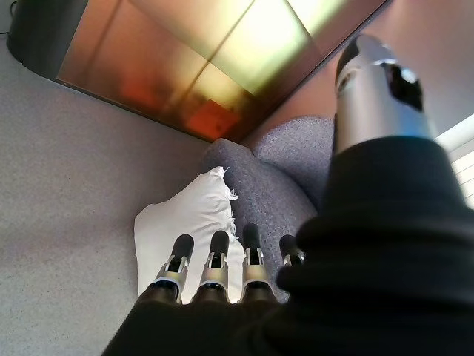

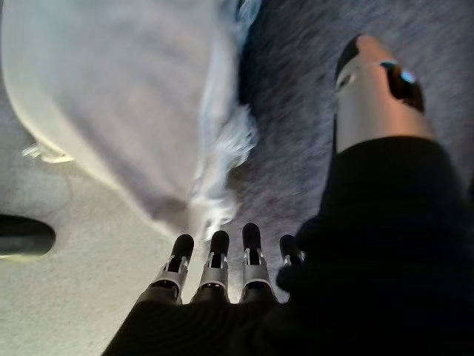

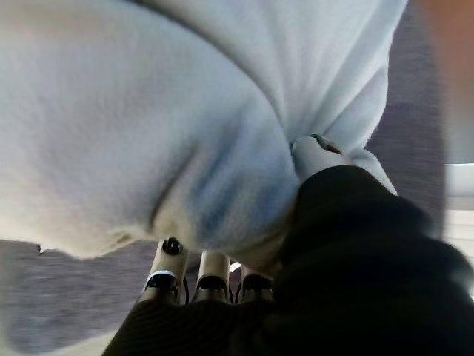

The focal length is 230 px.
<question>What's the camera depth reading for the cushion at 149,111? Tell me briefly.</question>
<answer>The cushion at 149,111 sits about 0.061 meters away.</answer>
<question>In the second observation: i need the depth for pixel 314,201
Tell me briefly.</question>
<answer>Around 0.179 meters.</answer>
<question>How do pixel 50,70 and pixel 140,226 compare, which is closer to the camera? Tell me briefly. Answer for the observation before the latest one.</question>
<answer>The closer one is pixel 50,70.</answer>
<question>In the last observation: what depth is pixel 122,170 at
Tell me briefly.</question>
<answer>Close to 0.062 meters.</answer>
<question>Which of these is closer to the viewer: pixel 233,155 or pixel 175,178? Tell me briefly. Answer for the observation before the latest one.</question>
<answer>Should be pixel 175,178.</answer>
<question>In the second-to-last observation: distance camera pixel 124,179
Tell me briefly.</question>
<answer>That's 0.160 meters.</answer>
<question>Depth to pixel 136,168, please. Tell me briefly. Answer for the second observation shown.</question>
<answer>About 0.158 meters from the camera.</answer>
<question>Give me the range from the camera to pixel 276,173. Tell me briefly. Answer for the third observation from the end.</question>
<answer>Somewhere near 1.010 meters.</answer>
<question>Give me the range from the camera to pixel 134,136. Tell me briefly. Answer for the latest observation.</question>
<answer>It's 0.061 meters away.</answer>
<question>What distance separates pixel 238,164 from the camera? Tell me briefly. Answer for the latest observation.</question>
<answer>0.068 meters, roughly.</answer>
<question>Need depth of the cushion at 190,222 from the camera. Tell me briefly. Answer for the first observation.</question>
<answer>The cushion at 190,222 sits about 0.646 meters away.</answer>
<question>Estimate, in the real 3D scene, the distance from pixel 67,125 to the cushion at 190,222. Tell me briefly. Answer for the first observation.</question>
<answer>That's roughly 0.634 meters.</answer>
